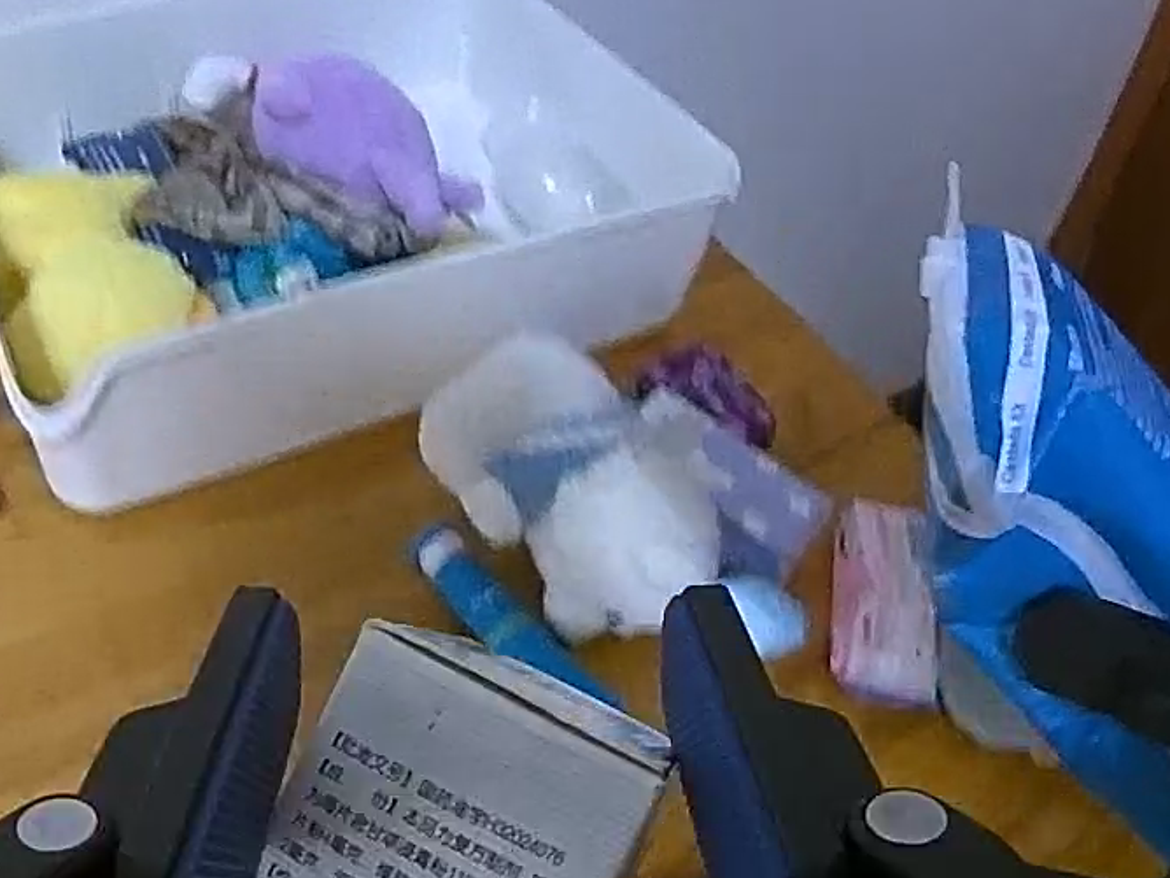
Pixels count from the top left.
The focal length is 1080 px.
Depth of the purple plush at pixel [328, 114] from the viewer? Roughly 454 mm
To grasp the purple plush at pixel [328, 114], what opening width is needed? Roughly 52 mm
